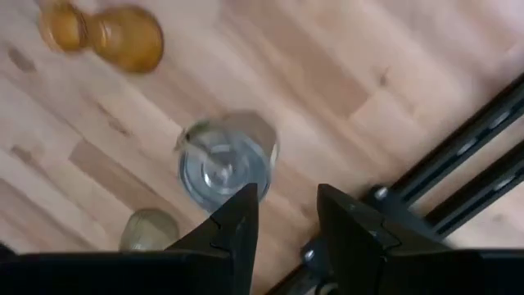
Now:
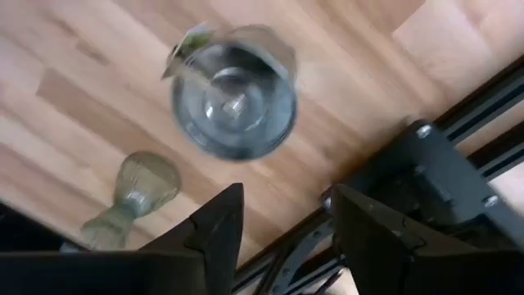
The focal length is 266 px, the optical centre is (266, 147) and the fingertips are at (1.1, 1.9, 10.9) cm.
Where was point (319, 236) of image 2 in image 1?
[303, 288]
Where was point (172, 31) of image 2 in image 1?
[182, 114]
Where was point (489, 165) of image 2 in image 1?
[439, 224]
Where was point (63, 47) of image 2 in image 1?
[99, 124]
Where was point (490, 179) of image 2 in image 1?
[444, 237]
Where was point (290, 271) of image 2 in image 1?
out of view
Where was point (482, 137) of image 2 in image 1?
[433, 199]
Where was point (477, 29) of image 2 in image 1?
[412, 117]
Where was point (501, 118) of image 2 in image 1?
[444, 184]
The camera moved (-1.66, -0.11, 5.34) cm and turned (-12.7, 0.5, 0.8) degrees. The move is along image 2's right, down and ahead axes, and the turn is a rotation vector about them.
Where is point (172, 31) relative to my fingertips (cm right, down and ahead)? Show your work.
Match in image 1: (182, 114)
Lens distortion: small
With the camera's turn undone = (182, 114) rotated by (12.7, -0.5, -0.8) degrees = (174, 52)
Shift in y = 52 - 31 = 21 px
Pixels from centre = 52 - 147 = -95 px
Depth = (focal length · move down - pixels from centre · move ahead) / shift = (266 · (-0.11) - (-95) · 5.34) / 21 = (-29.26 - (-507.3)) / 21 = 478.04 / 21 = 22.8 cm
Right of the camera ≈ -8.2 cm
Down from the camera ≈ -10.0 cm
From the fingertips = (right, down, depth) - fingertips = (-8.2, -10.0, 22.8) - (1.1, 1.9, 10.9) = (-9.3, -11.9, 11.9) cm
Between the fingers? no
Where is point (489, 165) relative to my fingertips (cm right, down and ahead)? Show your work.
Match in image 1: (439, 224)
Lens distortion: small
With the camera's turn undone = (439, 224) rotated by (12.7, -0.5, -0.8) degrees = (430, 160)
Shift in x = 430 - 489 = -59 px
Pixels from centre = 430 - 266 = 164 px
Depth = (focal length · move right - pixels from centre · move ahead) / shift = (266 · (-1.66) - 164 · 5.34) / (-59) = (-441.56 - 875.76) / (-59) = -1317.32 / (-59) = 22.3 cm
Right of the camera = (x - centre x) · depth / focal length = (489 - 266) · 22.3 / 266 = 18.7 cm
Down from the camera = (y - centre y) · depth / focal length = (165 - 147) · 22.3 / 266 = 1.5 cm
From the fingertips = (right, down, depth) - fingertips = (18.7, 1.5, 22.3) - (1.1, 1.9, 10.9) = (17.6, -0.4, 11.4) cm
Between the fingers? no
